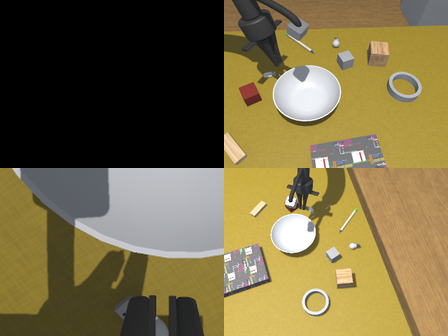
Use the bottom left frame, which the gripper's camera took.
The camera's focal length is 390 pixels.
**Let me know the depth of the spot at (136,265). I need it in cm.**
It's roughly 23.4 cm from the lens.

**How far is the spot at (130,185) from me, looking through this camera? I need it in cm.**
I'd estimate 19.8 cm.

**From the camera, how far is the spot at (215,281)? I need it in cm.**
Roughly 23.2 cm.

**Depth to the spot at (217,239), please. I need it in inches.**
About 7.0 in.

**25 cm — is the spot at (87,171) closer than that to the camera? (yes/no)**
Yes

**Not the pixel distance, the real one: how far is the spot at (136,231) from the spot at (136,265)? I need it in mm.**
About 53 mm apart.

